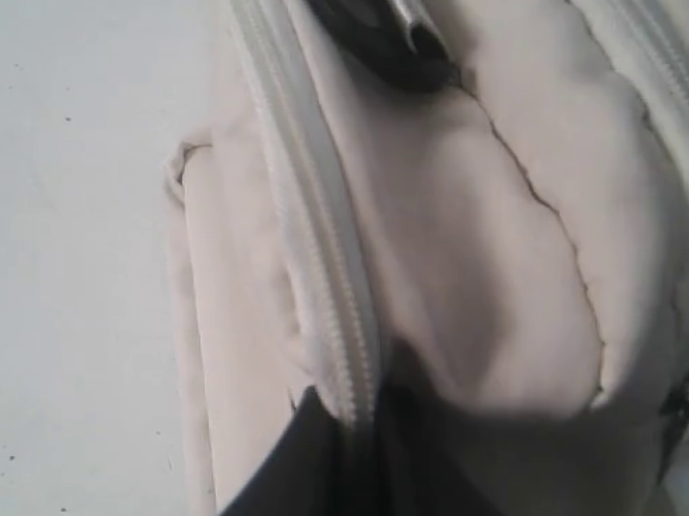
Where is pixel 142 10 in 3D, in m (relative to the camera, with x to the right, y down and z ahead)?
(-0.104, -0.128, 0.356)

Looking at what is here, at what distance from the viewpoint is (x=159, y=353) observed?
0.30 metres

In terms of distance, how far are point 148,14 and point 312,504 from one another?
330 millimetres

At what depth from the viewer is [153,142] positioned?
1.090 feet

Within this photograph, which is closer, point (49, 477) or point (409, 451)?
point (409, 451)

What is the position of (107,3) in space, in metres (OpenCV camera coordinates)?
(-0.121, -0.130, 0.353)

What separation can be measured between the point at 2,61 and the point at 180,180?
4.05 inches

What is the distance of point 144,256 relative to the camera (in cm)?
31.3

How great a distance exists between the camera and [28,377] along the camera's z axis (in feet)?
0.94

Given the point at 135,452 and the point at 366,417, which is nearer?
the point at 366,417

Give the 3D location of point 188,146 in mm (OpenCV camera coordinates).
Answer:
(-73, -52, 324)

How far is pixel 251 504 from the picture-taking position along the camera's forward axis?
80mm

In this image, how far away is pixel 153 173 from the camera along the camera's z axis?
1.075 feet

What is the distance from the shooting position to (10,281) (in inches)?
11.69

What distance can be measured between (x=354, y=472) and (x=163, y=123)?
0.27 meters

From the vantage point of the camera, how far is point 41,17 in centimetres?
34.3

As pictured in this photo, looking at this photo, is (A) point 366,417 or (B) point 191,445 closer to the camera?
(A) point 366,417

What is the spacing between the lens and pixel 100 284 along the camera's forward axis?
1.000 ft

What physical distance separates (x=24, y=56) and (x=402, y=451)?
31.6 centimetres

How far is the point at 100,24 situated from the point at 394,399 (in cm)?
30.7

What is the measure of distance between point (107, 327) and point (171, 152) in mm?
88
